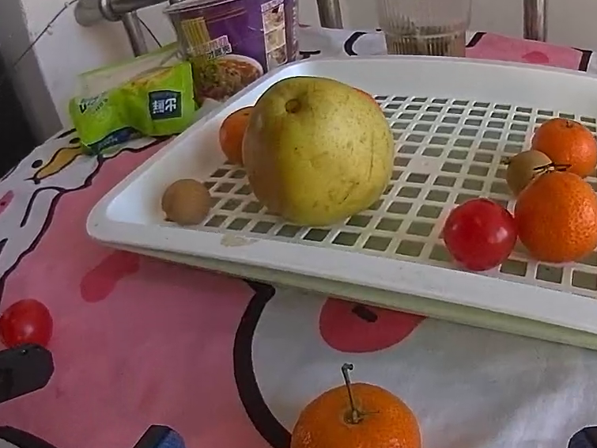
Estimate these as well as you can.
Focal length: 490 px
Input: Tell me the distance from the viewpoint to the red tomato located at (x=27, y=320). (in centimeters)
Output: 19.9 cm.
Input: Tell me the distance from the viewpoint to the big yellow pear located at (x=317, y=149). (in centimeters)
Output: 19.1 cm.
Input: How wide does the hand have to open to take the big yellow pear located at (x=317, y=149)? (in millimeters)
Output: 67 mm.
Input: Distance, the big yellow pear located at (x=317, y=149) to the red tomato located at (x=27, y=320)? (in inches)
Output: 6.6 in.
